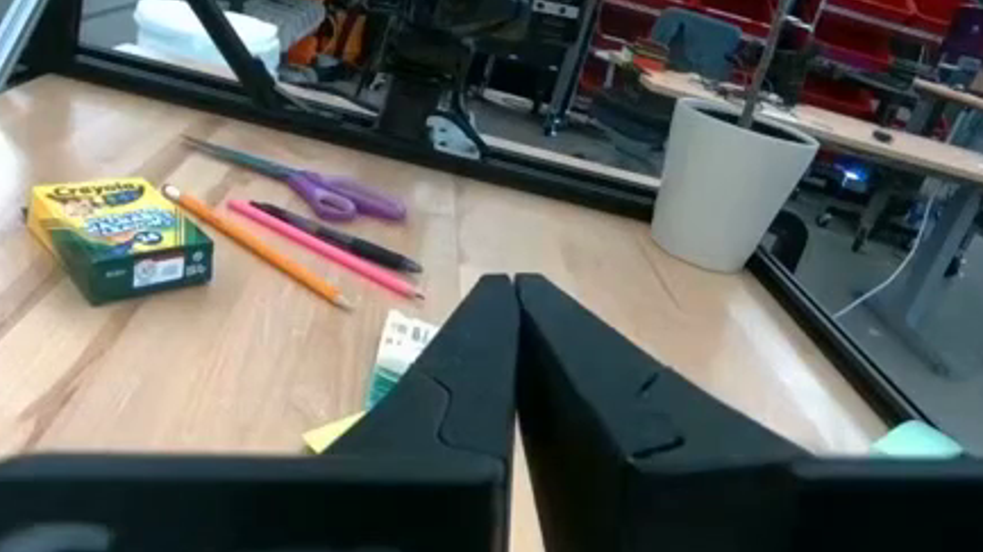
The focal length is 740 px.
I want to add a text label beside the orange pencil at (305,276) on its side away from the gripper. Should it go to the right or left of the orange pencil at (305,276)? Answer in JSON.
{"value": "left"}

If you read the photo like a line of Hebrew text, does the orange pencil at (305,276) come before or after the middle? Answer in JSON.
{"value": "after"}

